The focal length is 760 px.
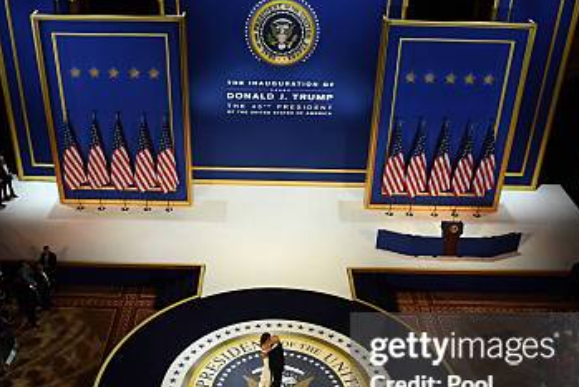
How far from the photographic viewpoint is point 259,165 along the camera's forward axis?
17.8 metres

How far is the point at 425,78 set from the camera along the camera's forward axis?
1619 cm

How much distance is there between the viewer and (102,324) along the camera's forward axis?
13767mm

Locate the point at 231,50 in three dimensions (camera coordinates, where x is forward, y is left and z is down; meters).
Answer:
(16.61, 1.27, -3.08)

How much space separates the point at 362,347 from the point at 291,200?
229 inches

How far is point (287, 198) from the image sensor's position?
1743 cm

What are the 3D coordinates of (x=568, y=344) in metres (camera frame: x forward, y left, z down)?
(12.38, -4.54, 2.47)

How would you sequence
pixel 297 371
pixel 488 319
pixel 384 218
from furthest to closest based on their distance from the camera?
pixel 384 218 → pixel 488 319 → pixel 297 371

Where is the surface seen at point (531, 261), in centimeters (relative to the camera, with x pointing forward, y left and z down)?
(1535, -487, 138)

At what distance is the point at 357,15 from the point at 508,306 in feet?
22.2

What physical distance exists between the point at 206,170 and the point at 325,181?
2.84m

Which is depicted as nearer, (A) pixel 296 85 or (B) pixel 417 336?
(B) pixel 417 336

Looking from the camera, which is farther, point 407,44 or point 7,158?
point 7,158

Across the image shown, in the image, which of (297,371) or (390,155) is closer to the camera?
(297,371)

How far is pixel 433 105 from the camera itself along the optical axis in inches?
647

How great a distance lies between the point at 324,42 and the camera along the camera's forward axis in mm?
16545

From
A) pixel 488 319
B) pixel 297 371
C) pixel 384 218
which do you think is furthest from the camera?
pixel 384 218

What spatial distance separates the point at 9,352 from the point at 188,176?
18.8 ft

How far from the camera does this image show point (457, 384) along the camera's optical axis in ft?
37.4

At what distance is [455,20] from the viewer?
16501 mm

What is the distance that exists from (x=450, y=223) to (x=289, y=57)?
502 centimetres

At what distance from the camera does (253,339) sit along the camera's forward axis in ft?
40.0

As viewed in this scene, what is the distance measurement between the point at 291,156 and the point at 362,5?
372 centimetres
